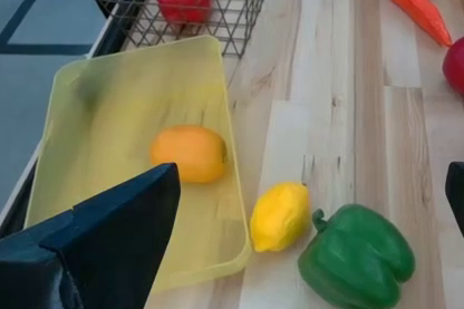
Q1. What planar move lines the claw up with the yellow lemon located at (279, 215), no forward motion? Spell it out.
A1. Left by one centimetre and down by thirteen centimetres

Q2. What horizontal-and-vertical displacement aligns the gripper with the green pepper located at (358, 257)? Spell it out.
A2. Right by five centimetres and down by thirteen centimetres

Q3. How far forward until the jaws are level with the green pepper located at (358, 257)? Spell it out.
A3. Twelve centimetres

